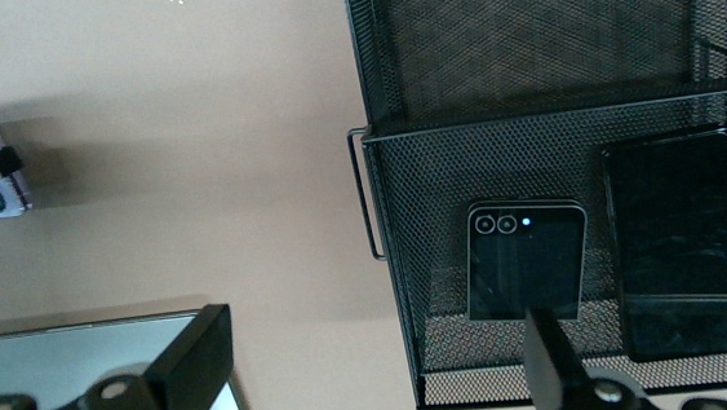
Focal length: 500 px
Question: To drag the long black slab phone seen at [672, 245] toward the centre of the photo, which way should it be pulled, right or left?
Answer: left

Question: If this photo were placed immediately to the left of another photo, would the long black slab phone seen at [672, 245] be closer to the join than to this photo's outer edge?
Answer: yes

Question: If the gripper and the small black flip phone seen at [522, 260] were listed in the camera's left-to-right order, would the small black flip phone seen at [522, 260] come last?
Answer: yes

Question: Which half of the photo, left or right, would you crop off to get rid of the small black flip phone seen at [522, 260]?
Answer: right

